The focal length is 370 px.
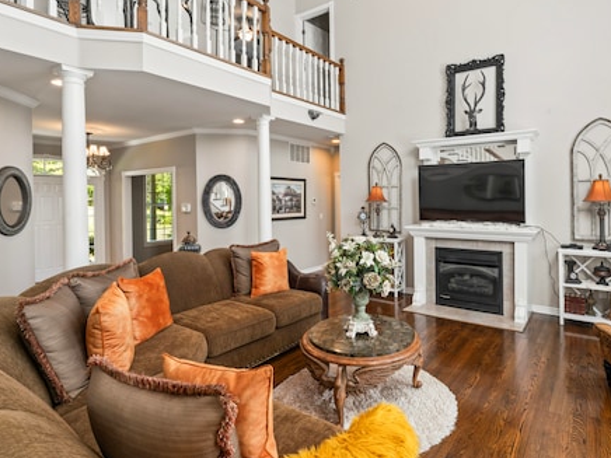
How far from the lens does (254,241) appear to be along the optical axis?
21.5ft

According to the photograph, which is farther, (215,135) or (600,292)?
(215,135)

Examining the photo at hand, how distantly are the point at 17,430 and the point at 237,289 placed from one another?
9.53ft

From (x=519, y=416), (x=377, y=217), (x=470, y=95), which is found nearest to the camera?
(x=519, y=416)

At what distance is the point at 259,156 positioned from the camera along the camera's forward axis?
498cm

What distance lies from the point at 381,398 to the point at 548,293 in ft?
9.50

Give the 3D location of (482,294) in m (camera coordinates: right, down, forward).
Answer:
(2.17, 0.79, 4.39)

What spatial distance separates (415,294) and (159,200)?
17.0 feet

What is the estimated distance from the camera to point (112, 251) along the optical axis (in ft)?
24.9

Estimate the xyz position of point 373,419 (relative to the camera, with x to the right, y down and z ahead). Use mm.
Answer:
(194, 522, 1054)

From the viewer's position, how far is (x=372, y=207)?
5802 mm

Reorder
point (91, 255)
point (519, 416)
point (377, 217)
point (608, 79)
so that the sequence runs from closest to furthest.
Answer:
1. point (519, 416)
2. point (608, 79)
3. point (377, 217)
4. point (91, 255)

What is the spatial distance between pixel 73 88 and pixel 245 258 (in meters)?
2.08

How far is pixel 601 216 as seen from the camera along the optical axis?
12.1 feet

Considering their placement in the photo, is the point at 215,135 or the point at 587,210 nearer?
the point at 587,210

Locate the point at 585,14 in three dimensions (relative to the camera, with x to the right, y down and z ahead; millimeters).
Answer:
(3160, -2426, 3741)

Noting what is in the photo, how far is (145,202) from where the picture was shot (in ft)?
25.4

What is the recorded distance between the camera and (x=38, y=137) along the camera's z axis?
22.3 feet

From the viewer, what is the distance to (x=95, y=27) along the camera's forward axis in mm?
3233

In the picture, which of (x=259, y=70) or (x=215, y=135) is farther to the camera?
(x=215, y=135)

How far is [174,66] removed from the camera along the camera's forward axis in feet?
11.6

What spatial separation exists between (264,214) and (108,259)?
4.14 m

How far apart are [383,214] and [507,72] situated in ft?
8.53
